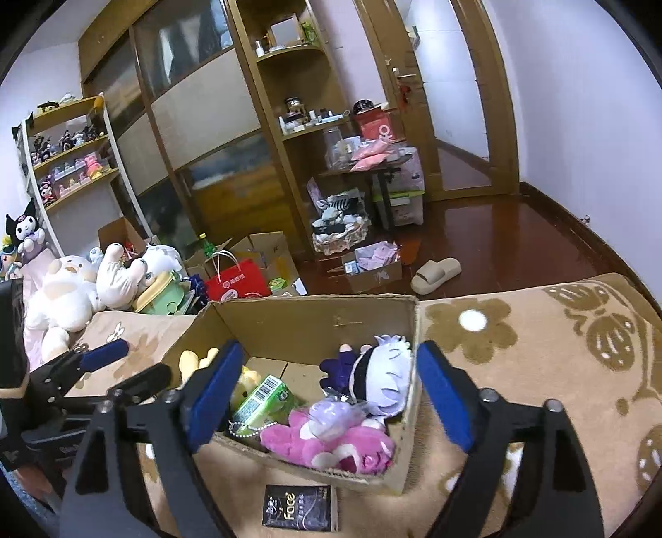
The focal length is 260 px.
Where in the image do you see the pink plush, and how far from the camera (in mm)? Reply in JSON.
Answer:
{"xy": [331, 445], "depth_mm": 171}

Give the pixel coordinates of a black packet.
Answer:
(300, 507)

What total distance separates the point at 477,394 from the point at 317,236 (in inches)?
46.29

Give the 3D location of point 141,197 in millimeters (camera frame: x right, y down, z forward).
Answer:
(-1353, -558, 1404)

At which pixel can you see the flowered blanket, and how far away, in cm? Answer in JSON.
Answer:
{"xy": [538, 331], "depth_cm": 22.2}

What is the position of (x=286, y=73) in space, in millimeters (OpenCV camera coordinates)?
(-238, -1096, 1054)

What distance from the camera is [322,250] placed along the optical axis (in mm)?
1227

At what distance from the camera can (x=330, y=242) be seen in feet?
3.87

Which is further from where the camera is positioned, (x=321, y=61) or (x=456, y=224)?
(x=456, y=224)

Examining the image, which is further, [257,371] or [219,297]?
[219,297]

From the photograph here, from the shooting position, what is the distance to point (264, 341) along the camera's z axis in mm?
305

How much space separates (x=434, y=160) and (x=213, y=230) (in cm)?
155.0

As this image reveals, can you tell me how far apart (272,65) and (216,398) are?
4.653 ft

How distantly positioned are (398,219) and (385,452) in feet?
4.54

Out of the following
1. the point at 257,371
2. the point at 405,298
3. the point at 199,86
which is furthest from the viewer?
the point at 199,86

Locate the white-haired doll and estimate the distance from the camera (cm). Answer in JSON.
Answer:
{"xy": [383, 383], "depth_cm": 19.9}

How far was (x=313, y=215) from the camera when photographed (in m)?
1.33

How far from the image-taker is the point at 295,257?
144.1cm

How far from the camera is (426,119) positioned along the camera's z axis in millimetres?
1368

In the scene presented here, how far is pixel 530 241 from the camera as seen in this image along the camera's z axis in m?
1.07

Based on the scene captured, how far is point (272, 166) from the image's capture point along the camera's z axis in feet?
4.00
